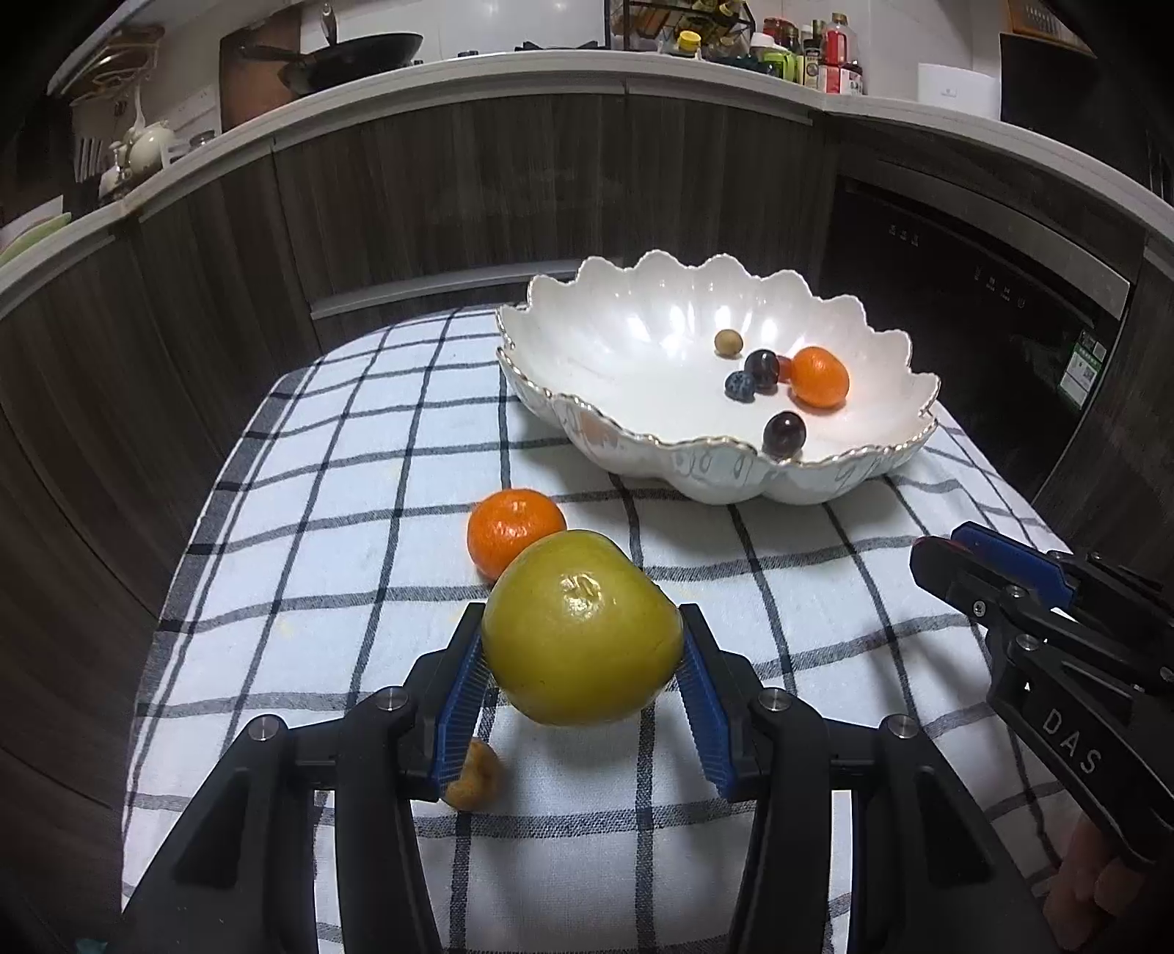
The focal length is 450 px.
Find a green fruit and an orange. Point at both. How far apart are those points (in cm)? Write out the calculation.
Green fruit: at (580, 637), depth ≈ 8.7 cm
Orange: at (507, 521), depth ≈ 18.8 cm
Difference across the image ≈ 3.6 cm
Depth difference = 18.8 − 8.7 = 10.1 cm
Straight-line distance = √(difference across the image² + depth difference²) = √(3.6² + 10.1²) = 10.7 cm
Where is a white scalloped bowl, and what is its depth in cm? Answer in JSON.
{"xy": [609, 352], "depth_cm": 33.4}
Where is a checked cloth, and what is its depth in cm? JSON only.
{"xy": [323, 568], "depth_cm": 20.5}
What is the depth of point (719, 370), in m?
0.322
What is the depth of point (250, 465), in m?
0.258
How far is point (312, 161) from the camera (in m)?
0.472
